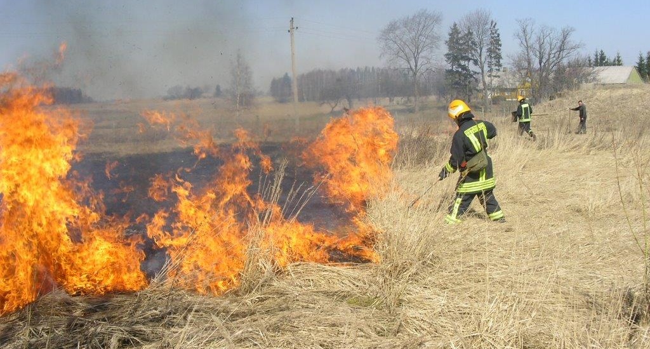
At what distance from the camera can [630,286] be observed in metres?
3.37

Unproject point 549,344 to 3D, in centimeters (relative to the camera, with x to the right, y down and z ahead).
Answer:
(132, 100, 274)

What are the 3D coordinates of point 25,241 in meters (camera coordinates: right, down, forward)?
(-2.48, 0.55, 3.85)

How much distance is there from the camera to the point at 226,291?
147 inches

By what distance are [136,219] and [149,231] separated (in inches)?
56.3

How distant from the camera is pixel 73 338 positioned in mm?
2783

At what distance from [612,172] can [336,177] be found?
5325 mm

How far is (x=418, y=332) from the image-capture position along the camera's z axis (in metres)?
3.06

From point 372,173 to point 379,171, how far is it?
373 mm

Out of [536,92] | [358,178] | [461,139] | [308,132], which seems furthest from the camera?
[536,92]

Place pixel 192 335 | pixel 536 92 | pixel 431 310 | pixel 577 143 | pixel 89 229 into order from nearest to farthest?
pixel 192 335
pixel 431 310
pixel 89 229
pixel 577 143
pixel 536 92

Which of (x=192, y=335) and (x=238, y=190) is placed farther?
(x=238, y=190)

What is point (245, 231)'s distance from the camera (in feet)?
14.7

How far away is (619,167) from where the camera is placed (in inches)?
370

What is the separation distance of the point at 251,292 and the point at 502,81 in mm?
29201

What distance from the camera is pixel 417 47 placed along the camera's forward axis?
18969 mm

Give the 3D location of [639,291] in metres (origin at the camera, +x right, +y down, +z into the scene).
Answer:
(2.08, 0.77, 3.08)

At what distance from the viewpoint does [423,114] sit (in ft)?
45.6

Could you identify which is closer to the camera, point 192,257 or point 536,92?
point 192,257

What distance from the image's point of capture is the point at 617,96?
23828 millimetres

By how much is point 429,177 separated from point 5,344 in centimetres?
558

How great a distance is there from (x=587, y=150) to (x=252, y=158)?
929 cm

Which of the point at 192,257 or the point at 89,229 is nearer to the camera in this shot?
the point at 192,257
